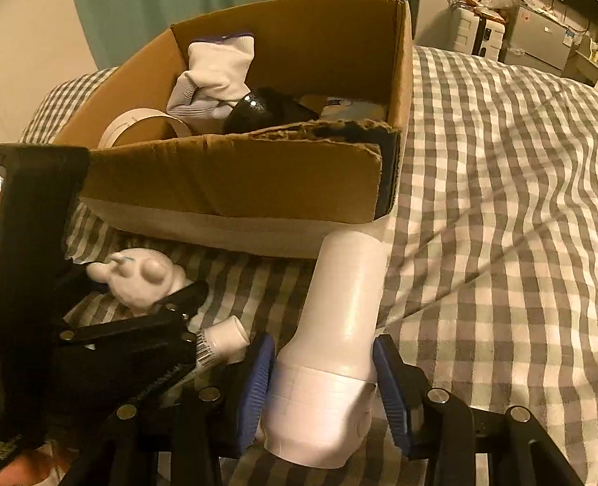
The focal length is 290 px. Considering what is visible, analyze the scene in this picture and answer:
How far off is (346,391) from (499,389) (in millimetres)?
60

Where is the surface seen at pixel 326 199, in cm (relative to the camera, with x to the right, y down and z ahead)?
(0.9, -1.5, 9.6)

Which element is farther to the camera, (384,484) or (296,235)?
(296,235)

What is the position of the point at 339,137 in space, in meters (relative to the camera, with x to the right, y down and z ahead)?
(0.010, -0.028, 0.073)

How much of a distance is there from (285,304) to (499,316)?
10.4 cm

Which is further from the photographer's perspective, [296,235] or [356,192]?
[296,235]

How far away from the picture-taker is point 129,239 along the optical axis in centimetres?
18.4

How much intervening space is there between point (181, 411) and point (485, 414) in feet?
0.28

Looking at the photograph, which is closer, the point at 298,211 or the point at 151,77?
the point at 298,211

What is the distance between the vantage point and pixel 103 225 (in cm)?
19.1

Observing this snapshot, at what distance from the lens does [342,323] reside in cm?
9.7

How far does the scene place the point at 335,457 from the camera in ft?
0.26

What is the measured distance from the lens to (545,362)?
7.5 cm

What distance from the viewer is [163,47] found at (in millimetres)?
182

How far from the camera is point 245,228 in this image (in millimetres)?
126

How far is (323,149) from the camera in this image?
7.6 centimetres

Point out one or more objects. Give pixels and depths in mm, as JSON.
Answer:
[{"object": "checked bedspread", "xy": [533, 232], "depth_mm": 122}, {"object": "white bottle", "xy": [337, 326], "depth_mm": 97}, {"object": "tape roll", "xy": [137, 125], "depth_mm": 142}, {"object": "tube", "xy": [227, 340], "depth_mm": 121}]

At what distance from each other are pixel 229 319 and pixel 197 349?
2.1 centimetres
